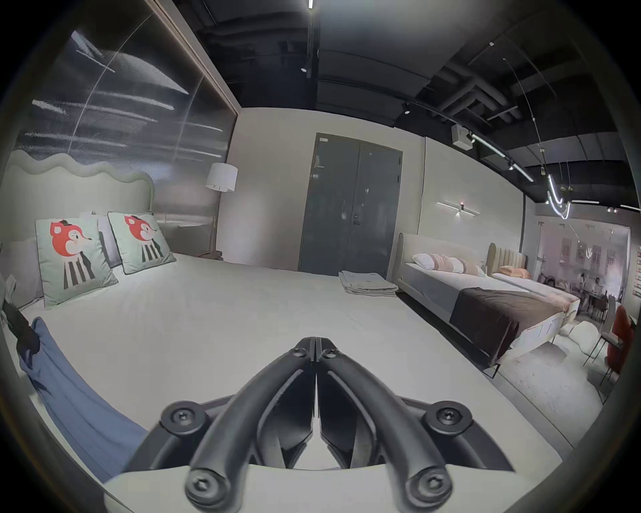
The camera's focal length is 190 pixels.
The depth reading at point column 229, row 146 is 2.52 meters.
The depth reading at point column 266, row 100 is 2.41 meters.
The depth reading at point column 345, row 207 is 2.79 meters.
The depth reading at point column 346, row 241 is 2.87 meters.
